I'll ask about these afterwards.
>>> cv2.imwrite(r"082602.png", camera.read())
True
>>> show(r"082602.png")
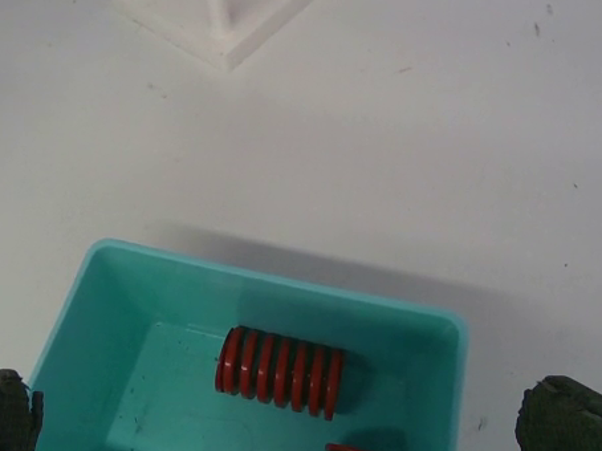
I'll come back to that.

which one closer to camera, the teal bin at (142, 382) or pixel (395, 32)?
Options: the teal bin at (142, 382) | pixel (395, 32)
the teal bin at (142, 382)
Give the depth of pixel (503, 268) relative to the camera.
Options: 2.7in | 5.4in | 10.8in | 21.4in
10.8in
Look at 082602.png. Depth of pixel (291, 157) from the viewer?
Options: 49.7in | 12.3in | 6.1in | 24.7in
12.3in
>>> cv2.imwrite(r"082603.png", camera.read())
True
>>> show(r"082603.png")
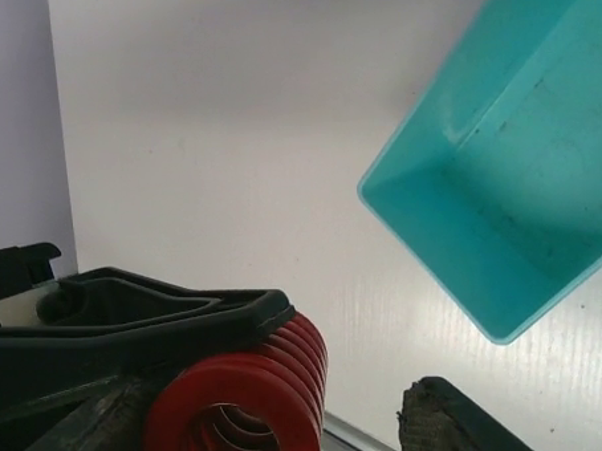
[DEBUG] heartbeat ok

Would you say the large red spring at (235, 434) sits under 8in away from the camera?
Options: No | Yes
Yes
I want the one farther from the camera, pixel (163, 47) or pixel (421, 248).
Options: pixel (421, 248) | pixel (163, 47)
pixel (163, 47)
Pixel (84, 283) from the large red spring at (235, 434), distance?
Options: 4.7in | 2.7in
2.7in
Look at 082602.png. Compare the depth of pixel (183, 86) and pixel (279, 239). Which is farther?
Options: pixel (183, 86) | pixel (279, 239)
pixel (183, 86)
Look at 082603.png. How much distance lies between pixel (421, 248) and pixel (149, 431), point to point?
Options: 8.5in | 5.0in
8.5in
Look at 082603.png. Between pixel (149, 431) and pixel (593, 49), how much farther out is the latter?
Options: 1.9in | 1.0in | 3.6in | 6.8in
6.8in
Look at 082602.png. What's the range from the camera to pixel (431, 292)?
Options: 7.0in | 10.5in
10.5in
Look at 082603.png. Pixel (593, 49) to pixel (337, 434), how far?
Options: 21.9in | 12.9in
12.9in
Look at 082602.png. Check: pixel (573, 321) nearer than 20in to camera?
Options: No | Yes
Yes
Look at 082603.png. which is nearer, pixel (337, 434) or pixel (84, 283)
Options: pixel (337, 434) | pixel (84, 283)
pixel (84, 283)
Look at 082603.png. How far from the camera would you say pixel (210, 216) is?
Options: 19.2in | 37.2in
19.2in
